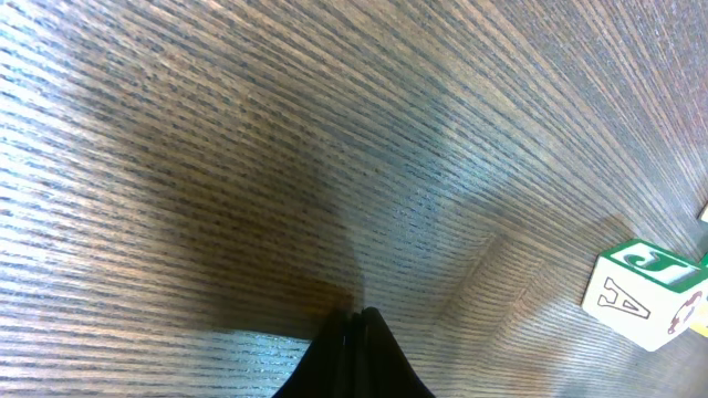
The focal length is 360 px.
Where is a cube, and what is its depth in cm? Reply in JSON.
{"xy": [647, 287], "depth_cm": 13.9}
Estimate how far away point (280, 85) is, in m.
0.07
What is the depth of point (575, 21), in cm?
9.4
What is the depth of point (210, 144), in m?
0.07
